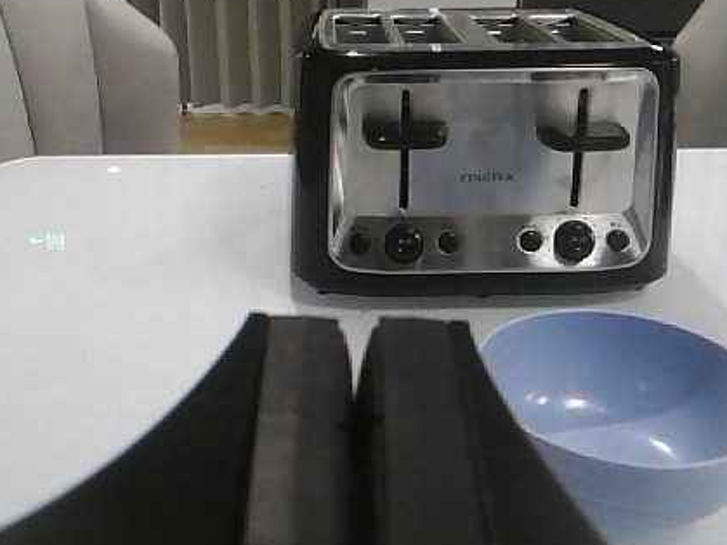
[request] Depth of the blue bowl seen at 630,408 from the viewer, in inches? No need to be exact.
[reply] About 18 inches.
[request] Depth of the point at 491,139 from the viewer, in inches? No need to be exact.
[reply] About 22 inches.
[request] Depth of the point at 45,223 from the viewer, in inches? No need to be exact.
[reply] About 29 inches.
